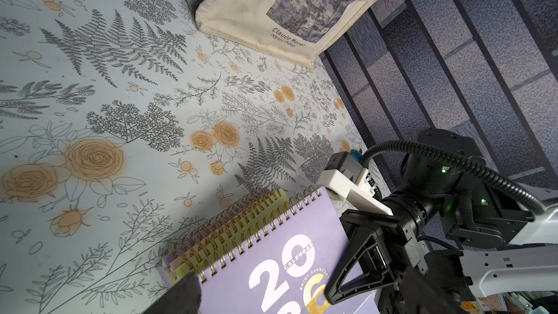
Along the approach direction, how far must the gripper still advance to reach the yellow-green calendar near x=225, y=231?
around 9.9 cm
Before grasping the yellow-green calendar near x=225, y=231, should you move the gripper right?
nope
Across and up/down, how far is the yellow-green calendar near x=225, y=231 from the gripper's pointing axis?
7.7 cm left and 6.9 cm down
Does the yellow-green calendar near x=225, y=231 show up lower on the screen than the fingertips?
nope
